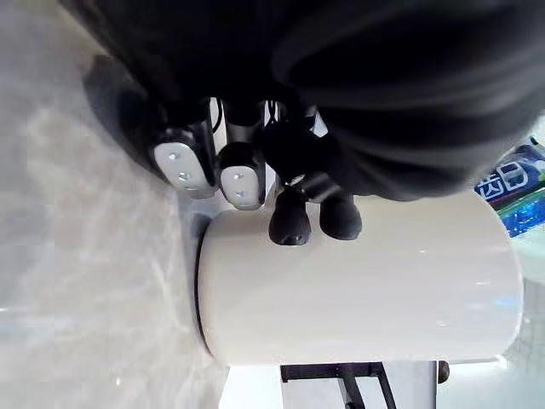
Query: At what distance from the camera does the spot at 291,54 appear?
Result: 53 millimetres
Query: At what distance from the camera does the spot at 65,49 appear?
Result: 65 millimetres
Query: At what distance from the camera does the spot at 217,273 appear?
Result: 133 millimetres
Query: At what distance from the camera does the spot at 462,276 appear?
Result: 116 millimetres
Query: At what distance from the camera does the spot at 156,73 appear?
Result: 68 millimetres
Query: At what distance from the camera does the spot at 124,89 appear?
Result: 87 millimetres
